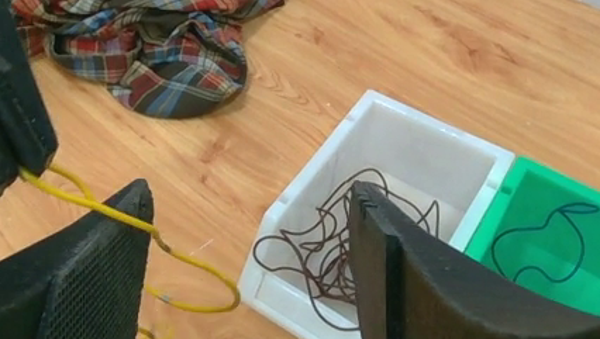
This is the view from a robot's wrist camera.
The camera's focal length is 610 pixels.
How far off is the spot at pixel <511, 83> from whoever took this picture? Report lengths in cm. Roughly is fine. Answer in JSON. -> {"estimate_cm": 59}
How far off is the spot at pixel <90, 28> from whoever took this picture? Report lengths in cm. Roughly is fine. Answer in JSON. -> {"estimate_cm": 57}
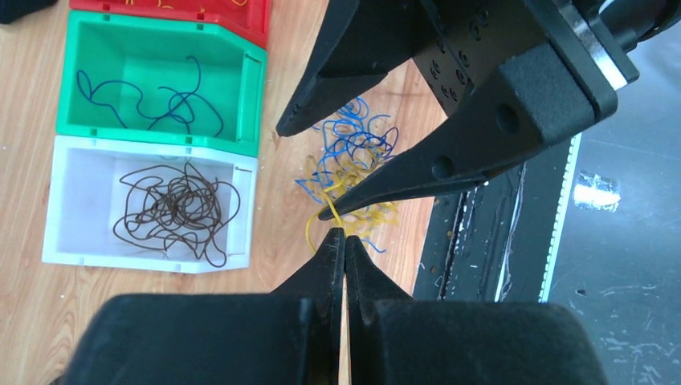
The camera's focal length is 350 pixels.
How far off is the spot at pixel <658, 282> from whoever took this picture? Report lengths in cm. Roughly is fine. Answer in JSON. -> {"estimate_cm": 44}
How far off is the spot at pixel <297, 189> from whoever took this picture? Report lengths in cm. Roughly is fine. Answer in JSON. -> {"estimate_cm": 41}
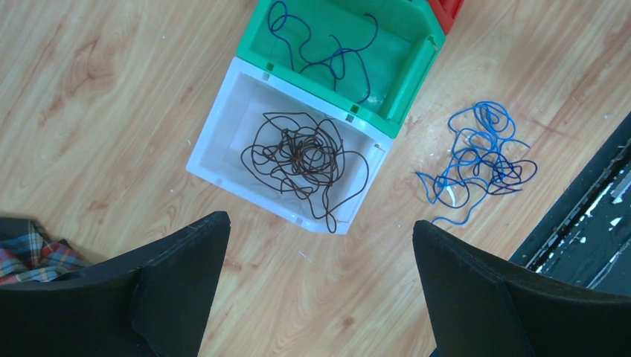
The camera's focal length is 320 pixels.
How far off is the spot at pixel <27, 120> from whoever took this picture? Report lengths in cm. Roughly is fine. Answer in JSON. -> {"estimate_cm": 39}
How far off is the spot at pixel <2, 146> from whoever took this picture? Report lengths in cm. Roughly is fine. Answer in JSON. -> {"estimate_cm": 39}
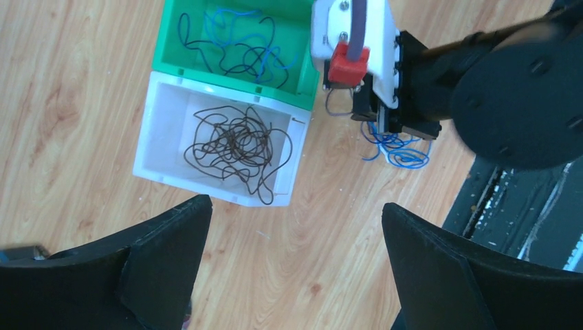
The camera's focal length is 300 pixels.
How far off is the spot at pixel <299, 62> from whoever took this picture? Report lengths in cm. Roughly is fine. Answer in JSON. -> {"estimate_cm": 38}
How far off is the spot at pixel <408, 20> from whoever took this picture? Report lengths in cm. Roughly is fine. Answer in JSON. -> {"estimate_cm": 37}
